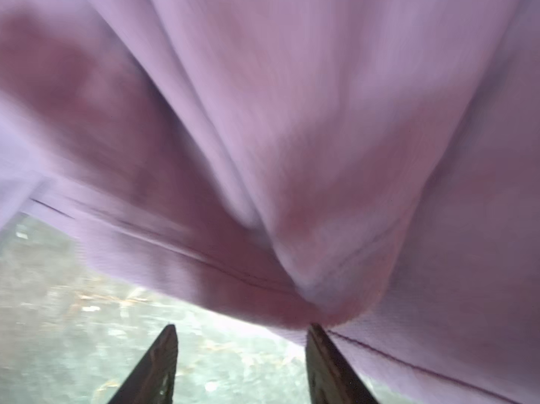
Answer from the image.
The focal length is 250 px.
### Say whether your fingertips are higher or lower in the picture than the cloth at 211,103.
lower

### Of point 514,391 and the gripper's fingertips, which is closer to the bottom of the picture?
point 514,391

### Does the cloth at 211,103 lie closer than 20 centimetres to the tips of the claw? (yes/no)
yes

